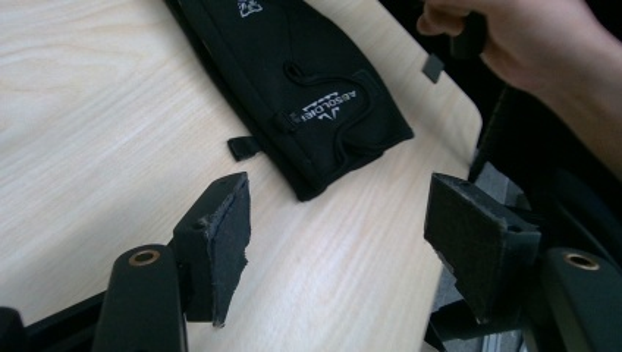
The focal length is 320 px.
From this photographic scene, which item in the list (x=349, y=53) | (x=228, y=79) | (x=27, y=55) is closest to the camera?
(x=27, y=55)

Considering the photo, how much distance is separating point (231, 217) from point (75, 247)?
0.289 feet

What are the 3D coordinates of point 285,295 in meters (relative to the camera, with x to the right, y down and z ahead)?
(-0.013, 0.061, 0.161)

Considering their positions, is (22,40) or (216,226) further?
(22,40)

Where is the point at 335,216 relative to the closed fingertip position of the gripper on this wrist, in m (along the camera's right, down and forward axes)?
(0.005, 0.018, 0.084)

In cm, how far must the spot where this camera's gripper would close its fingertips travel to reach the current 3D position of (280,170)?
8.3

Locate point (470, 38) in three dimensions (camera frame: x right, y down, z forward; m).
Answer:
(0.115, -0.099, 0.229)

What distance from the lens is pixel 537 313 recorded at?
0.209 ft

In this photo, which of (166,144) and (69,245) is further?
(166,144)

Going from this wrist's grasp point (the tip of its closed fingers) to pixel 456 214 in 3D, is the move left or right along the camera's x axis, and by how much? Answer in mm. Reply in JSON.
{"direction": "right", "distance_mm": 29}

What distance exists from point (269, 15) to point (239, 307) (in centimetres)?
19.0

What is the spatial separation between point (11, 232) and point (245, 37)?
0.515 ft

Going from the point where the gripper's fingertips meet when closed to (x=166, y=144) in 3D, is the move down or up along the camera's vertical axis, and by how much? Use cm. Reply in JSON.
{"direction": "up", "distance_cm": 2.4}

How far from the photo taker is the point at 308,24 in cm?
24.2

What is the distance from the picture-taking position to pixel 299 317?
0.527ft

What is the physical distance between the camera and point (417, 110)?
0.972ft

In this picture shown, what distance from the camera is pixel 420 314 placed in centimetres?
20.1

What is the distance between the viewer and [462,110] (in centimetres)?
34.3

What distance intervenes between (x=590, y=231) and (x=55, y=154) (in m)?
0.38

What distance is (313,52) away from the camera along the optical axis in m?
0.23

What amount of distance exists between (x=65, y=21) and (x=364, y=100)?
0.18 meters

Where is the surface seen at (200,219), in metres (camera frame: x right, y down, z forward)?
(-0.025, 0.010, 0.072)

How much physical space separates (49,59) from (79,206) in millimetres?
75

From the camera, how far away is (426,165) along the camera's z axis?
0.27 metres

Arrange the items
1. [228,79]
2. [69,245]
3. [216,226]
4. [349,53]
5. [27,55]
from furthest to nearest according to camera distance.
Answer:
1. [349,53]
2. [228,79]
3. [27,55]
4. [69,245]
5. [216,226]

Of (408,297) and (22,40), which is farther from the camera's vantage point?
(408,297)

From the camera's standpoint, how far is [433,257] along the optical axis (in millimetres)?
227
